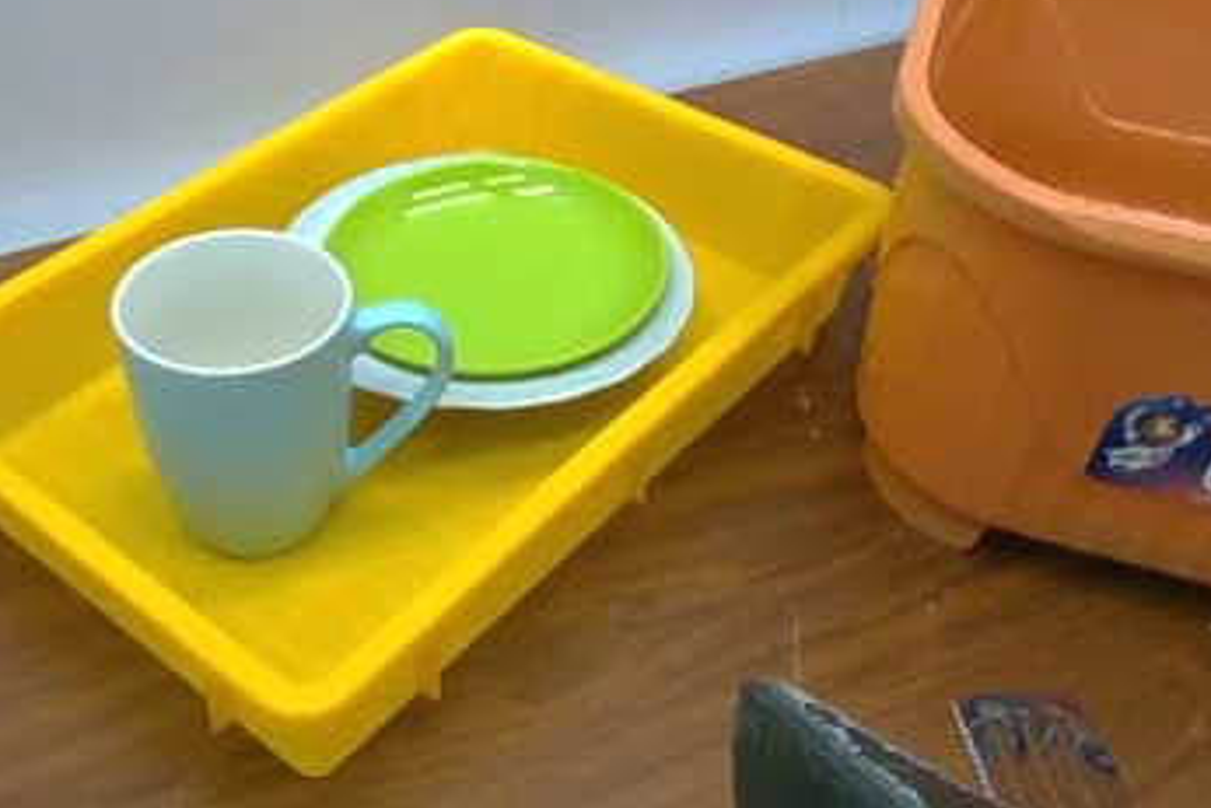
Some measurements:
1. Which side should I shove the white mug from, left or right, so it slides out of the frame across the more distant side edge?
Left
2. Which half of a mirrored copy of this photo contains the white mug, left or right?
Right
